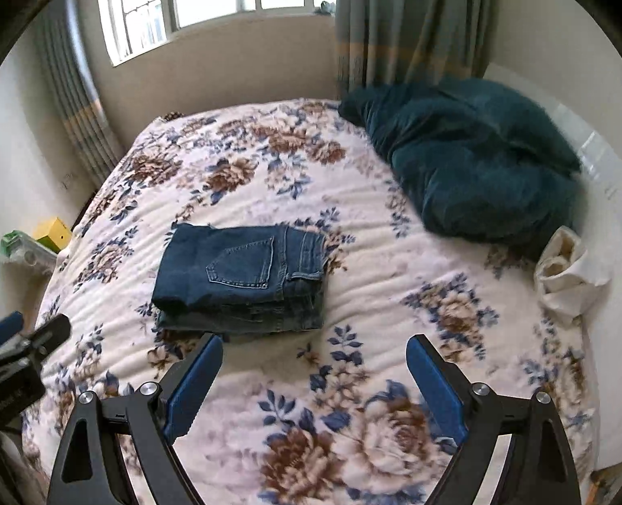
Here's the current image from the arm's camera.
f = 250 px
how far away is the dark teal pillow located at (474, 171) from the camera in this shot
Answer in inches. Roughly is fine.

19 inches

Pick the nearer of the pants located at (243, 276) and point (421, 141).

The pants located at (243, 276)

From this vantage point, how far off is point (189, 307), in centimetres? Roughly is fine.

33 centimetres

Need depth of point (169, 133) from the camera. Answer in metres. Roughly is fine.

0.90 metres

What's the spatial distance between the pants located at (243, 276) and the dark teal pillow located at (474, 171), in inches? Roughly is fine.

21 inches

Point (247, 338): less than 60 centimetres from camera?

Yes

